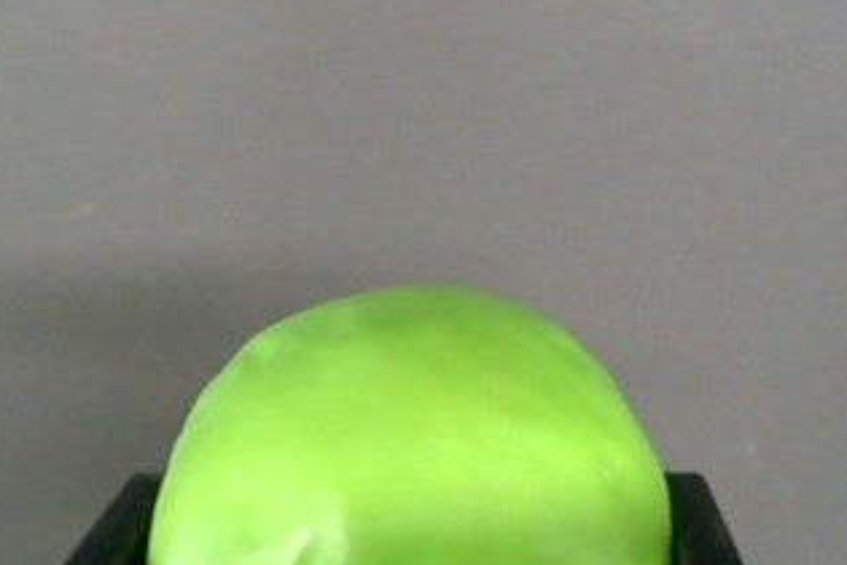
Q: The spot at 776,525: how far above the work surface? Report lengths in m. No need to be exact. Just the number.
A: 0.00
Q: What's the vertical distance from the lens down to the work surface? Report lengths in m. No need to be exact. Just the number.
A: 0.42
